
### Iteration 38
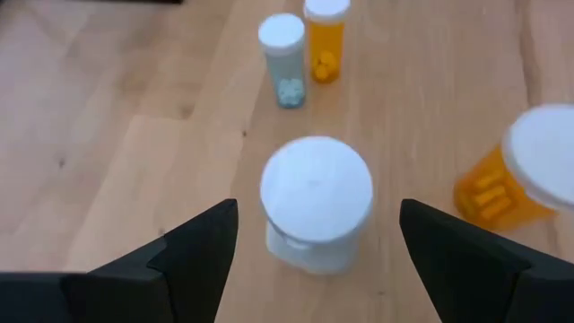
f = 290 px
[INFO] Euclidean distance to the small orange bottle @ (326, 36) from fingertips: 11.9cm
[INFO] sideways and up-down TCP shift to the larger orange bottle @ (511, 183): 8.4cm right / 0.6cm up
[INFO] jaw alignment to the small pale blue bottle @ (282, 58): 1.4cm left / 5.6cm up

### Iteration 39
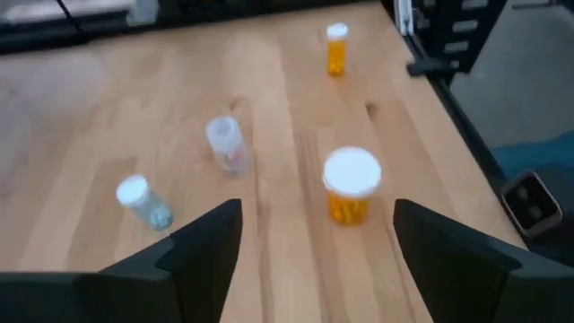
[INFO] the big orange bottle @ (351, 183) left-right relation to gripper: Right

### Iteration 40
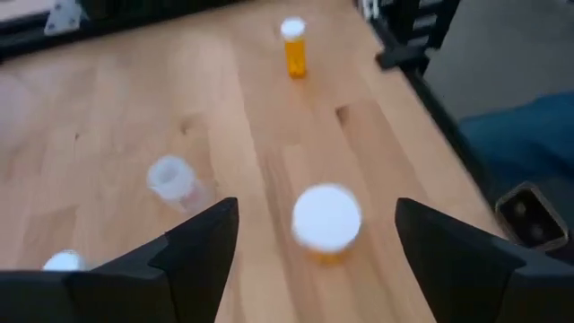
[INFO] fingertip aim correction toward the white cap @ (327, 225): 1.4cm right / 4.3cm down

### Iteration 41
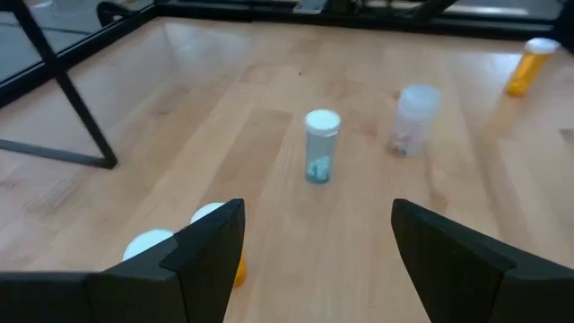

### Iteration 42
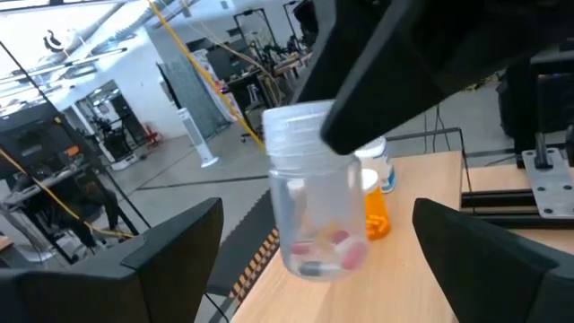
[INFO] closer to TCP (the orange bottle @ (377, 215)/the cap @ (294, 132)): The cap

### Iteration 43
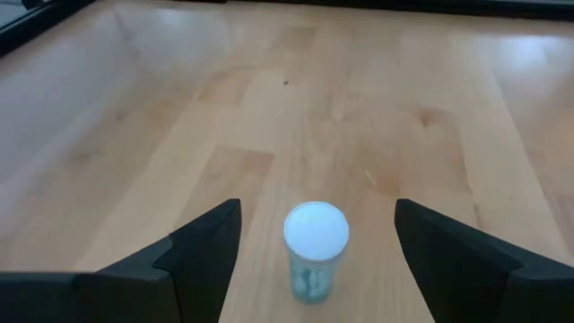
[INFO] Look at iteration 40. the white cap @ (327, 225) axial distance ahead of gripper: 6.2cm
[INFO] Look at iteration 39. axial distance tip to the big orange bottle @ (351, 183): 10.9cm
